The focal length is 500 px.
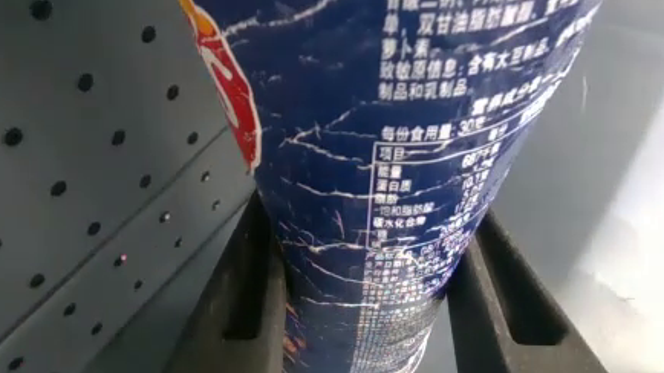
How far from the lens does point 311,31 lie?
5.1 centimetres

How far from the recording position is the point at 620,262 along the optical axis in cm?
23.8

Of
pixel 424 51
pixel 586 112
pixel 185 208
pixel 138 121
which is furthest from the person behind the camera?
pixel 586 112

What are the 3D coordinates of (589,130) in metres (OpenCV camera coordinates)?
(0.145, -0.031, 0.286)

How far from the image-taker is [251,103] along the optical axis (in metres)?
0.063

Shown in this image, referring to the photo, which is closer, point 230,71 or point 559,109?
point 230,71

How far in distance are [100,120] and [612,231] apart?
234mm

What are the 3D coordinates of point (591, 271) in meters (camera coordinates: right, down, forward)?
(0.122, 0.040, 0.235)

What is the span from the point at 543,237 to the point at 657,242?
5.7 centimetres

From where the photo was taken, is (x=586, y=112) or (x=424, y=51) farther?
(x=586, y=112)

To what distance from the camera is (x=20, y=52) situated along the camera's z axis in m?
0.125

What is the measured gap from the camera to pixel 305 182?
0.071 metres

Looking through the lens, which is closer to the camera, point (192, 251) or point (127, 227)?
point (127, 227)

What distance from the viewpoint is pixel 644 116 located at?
29.5 centimetres

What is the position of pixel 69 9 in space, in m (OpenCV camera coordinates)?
(-0.068, -0.046, 0.131)

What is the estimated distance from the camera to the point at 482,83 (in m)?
0.056

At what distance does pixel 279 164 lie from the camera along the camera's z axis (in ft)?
0.231

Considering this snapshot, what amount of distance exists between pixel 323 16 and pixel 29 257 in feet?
0.485

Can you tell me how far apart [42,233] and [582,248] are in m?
0.230

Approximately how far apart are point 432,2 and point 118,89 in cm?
13.3

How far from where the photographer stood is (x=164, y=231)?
0.688 ft

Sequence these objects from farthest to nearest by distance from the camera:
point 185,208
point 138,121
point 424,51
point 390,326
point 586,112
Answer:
point 586,112 > point 185,208 > point 138,121 > point 390,326 > point 424,51
